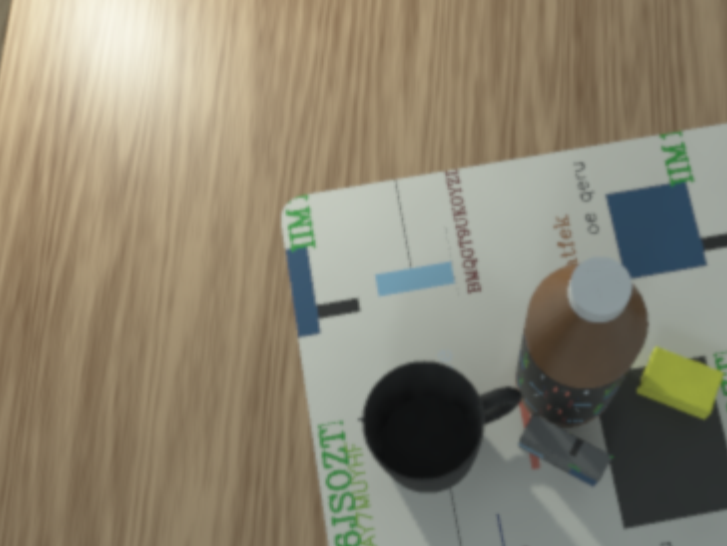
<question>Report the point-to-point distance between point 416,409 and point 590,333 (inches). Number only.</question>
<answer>7.7</answer>
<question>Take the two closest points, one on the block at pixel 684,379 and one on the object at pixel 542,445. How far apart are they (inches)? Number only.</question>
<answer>2.1</answer>
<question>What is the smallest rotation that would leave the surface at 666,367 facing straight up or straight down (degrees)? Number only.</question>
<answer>0</answer>
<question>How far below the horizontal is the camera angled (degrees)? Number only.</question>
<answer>70</answer>
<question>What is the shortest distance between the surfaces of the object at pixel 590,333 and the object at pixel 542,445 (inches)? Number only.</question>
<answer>0.2</answer>
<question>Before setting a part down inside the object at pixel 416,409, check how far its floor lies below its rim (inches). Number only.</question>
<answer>3.2</answer>
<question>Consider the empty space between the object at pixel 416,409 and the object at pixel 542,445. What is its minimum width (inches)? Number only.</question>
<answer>0.4</answer>
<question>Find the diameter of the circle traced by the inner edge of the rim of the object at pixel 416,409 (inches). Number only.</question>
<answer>2.7</answer>
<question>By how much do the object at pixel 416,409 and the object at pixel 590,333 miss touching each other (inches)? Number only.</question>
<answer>0.2</answer>
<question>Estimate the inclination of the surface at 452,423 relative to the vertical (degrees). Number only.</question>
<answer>89</answer>
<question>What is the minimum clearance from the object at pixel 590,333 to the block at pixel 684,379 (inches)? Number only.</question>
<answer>0.6</answer>
